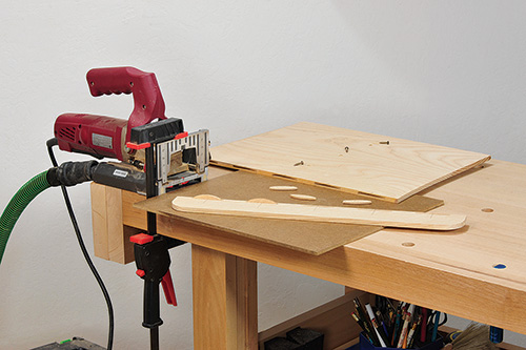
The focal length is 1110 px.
camera depth of the tool's red handle near (130, 85) - 6.8 feet
